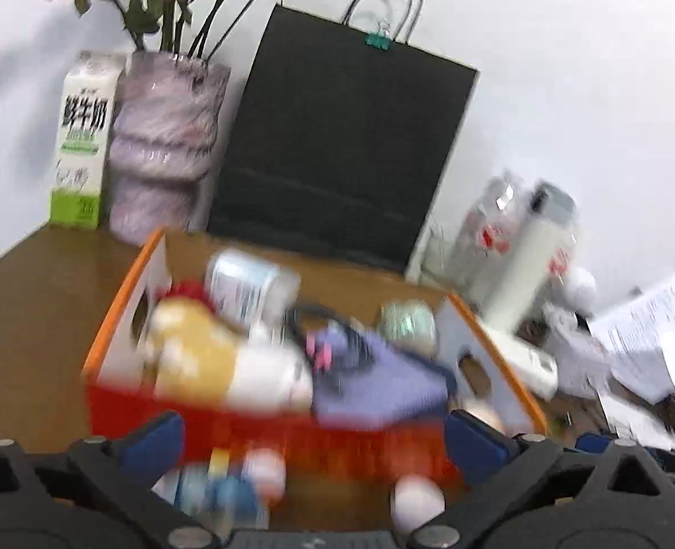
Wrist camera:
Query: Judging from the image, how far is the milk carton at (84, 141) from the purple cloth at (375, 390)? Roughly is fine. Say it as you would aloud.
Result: Four hundred forty millimetres
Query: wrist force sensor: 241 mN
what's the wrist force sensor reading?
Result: The wrist force sensor reads 241 mN.
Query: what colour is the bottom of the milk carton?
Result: The bottom of the milk carton is green.
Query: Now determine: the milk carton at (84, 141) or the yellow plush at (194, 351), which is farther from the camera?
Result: The milk carton
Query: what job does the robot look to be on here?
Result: It looks like it's sorting small items into or out of an open box on a table.
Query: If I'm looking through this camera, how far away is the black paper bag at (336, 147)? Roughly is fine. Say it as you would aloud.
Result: Four hundred sixty-seven millimetres
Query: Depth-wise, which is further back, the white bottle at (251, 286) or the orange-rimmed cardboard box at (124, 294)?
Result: The white bottle
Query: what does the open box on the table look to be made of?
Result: It looks like it's made of cardboard.
